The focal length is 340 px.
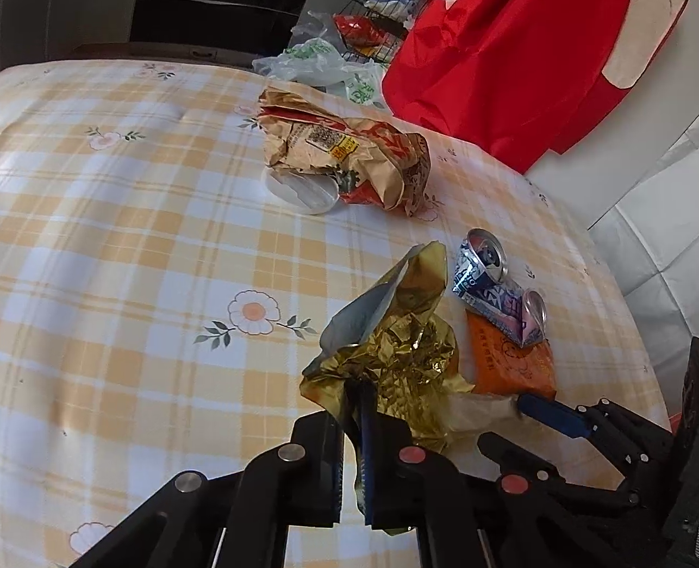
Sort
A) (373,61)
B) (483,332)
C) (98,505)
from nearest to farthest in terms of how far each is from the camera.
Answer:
(98,505), (483,332), (373,61)

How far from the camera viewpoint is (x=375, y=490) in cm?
6.5

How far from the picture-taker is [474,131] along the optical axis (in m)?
0.479

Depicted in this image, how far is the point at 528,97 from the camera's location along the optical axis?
40.1 centimetres

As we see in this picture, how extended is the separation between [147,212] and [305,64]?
931 millimetres

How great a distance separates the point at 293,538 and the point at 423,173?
0.293m

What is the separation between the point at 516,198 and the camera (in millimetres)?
475

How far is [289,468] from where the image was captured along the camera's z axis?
0.224 ft

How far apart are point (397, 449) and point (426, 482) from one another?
0.015 meters

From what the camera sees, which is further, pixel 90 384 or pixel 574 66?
pixel 574 66

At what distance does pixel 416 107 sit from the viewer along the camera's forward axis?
52.0 cm

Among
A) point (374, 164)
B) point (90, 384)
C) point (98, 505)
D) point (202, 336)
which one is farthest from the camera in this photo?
point (374, 164)

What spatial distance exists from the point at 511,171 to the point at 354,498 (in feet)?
1.816

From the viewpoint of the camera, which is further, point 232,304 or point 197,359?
point 232,304

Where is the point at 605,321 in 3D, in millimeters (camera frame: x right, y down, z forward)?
(391, 51, 399)

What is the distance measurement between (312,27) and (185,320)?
1.326 metres

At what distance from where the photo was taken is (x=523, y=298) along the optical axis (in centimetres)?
28.1

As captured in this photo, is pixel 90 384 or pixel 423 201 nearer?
pixel 90 384

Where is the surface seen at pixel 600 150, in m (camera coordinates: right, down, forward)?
(0.497, -0.273, 0.486)

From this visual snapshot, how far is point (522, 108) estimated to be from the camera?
422 mm

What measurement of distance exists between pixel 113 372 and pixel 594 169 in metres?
0.793

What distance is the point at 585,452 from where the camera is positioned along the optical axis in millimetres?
237

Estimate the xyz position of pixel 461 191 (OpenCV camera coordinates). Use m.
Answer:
(0.141, -0.119, 0.398)
